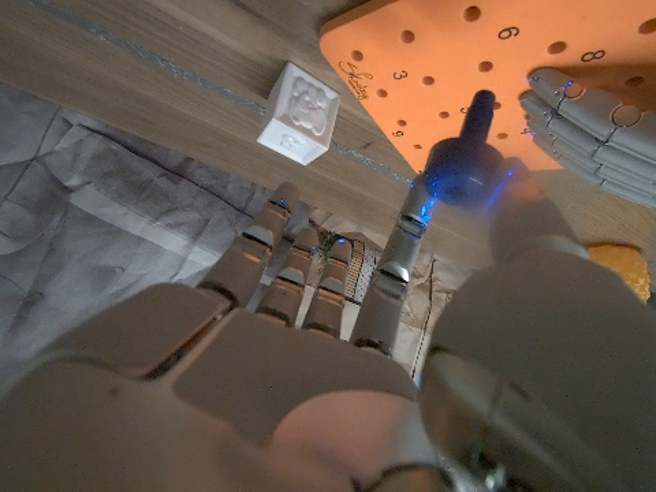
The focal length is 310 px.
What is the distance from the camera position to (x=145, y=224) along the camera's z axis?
51.9cm

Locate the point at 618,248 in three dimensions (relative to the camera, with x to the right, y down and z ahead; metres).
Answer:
(0.424, 0.003, 0.423)

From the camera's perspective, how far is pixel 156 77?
0.34 meters

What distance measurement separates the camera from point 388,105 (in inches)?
10.34

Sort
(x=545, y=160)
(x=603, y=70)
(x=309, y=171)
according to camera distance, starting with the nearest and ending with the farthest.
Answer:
1. (x=603, y=70)
2. (x=545, y=160)
3. (x=309, y=171)

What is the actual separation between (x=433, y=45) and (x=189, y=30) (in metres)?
0.20

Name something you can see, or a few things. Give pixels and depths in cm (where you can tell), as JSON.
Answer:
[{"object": "blue peg toy", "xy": [469, 161]}, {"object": "white block", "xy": [299, 112], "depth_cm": 26.3}]

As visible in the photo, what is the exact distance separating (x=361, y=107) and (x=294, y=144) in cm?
7.1

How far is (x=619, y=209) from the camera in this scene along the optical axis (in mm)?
336

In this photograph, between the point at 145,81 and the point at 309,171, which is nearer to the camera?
the point at 145,81

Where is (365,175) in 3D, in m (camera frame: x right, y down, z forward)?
(0.054, -0.091, 0.430)

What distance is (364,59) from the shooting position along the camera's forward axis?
0.22 metres

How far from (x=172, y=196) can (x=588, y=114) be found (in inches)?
21.84

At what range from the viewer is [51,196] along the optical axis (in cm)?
47.8

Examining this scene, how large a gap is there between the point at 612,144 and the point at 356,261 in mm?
506

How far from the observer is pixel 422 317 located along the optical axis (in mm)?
719

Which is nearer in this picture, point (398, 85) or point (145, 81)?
point (398, 85)

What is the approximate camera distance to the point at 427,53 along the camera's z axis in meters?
0.20
